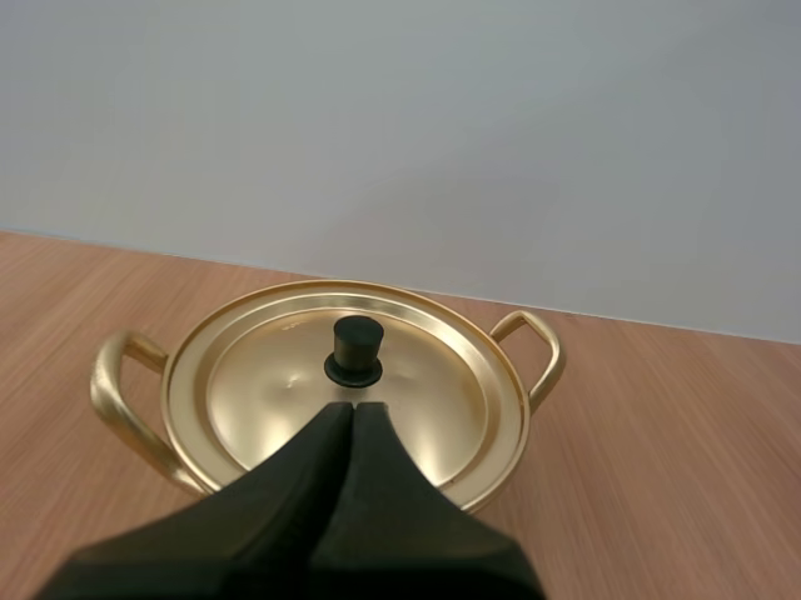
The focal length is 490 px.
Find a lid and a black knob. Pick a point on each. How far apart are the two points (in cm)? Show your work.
Lid: at (257, 369), depth ≈ 22.9 cm
Black knob: at (354, 365), depth ≈ 22.2 cm
Difference in the image plane ≈ 4.7 cm
Depth difference = 22.9 − 22.2 = 0.7 cm
Straight-line distance = √(difference in the image plane² + depth difference²) = √(4.7² + 0.7²) = 4.8 cm
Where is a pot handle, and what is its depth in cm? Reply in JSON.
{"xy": [132, 430], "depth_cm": 17.2}
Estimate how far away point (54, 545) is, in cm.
21.0
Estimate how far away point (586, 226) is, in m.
0.415
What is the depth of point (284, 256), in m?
0.429
